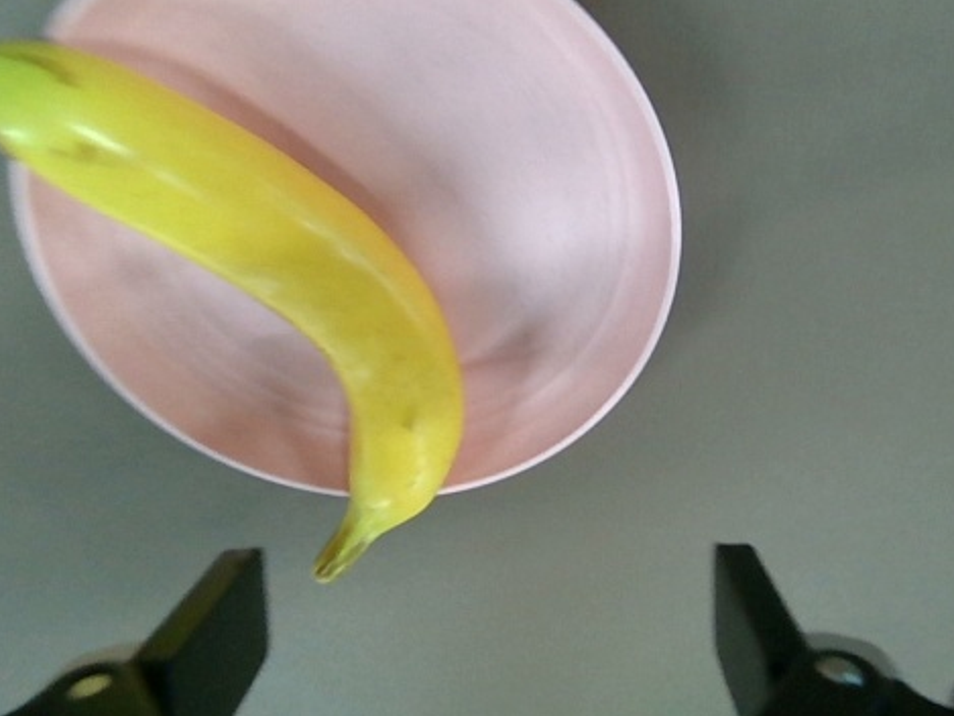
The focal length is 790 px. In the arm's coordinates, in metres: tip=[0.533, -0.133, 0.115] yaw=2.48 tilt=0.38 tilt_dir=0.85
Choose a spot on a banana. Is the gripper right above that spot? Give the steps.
Banana: at (127, 145)
Spot straight below the gripper: (513, 287)
Offset right in the image ≈ -0.097 m
Offset up in the image ≈ 0.065 m
Image right, in the arm's axes = (cos(yaw), sin(yaw)) = (cos(2.48), sin(2.48)) = (-0.789, 0.614)
Image up, in the arm's axes = (-sin(yaw), cos(yaw)) = (-0.614, -0.789)
Move = offset right × image right + offset up × image up = -0.097 × (-0.789, 0.614) + 0.065 × (-0.614, -0.789) = (0.037, -0.111) m
New position = tip + move = (0.533, -0.133) + (0.037, -0.111) = (0.570, -0.244) m
Length of the move = √(0.037² + (-0.111)²) = 0.117 m
Lined up (within 0.02 m)? 0.117 ≥ 0.02, so no
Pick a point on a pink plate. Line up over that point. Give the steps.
Pink plate: at (389, 47)
Spot straight below the gripper: (513, 287)
Offset right in the image ≈ -0.034 m
Offset up in the image ≈ 0.081 m
Image right, in the arm's axes = (cos(yaw), sin(yaw)) = (cos(2.48), sin(2.48)) = (-0.789, 0.614)
Image up, in the arm's axes = (-sin(yaw), cos(yaw)) = (-0.614, -0.789)
Move = offset right × image right + offset up × image up = -0.034 × (-0.789, 0.614) + 0.081 × (-0.614, -0.789) = (-0.023, -0.085) m
New position = tip + move = (0.533, -0.133) + (-0.023, -0.085) = (0.510, -0.218) m
Length of the move = √((-0.023)² + (-0.085)²) = 0.088 m
Lined up already (within 0.02 m)? 0.088 ≥ 0.02, so no
